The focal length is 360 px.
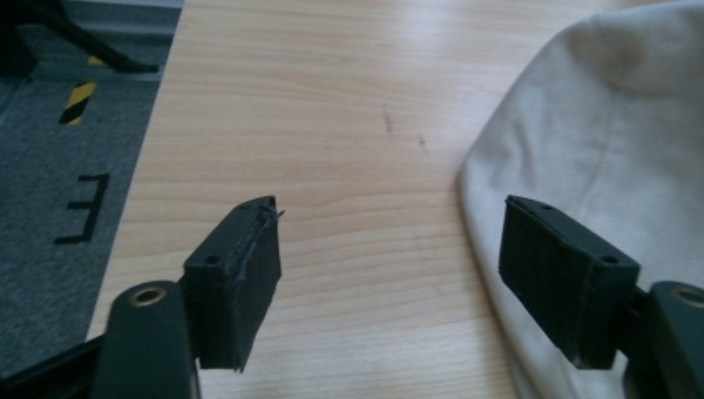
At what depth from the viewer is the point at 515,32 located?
1.197 ft

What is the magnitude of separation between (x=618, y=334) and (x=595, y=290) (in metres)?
0.01

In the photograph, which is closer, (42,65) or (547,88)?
(547,88)

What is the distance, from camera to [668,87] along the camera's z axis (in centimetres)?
15.9

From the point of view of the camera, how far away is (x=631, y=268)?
0.07 metres

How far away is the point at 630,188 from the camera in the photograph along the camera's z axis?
0.533 feet

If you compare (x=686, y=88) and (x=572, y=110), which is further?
(x=572, y=110)

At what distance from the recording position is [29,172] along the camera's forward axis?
0.89 metres

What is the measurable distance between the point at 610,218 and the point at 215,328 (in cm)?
16.7

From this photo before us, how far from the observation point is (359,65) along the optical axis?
28.5 centimetres

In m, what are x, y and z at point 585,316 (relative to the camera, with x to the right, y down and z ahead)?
(0.046, 0.023, 0.070)

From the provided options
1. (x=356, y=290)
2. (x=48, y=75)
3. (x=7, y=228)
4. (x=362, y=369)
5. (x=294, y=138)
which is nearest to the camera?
(x=362, y=369)

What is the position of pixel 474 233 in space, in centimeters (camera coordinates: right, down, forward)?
(6.4, 1.8, 18.9)

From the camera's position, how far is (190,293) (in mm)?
69

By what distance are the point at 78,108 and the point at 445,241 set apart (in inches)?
48.11

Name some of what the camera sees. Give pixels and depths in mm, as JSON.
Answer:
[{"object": "cap", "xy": [598, 142], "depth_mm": 180}]

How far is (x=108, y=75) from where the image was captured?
1.14 meters

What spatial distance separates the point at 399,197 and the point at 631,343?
5.80 inches
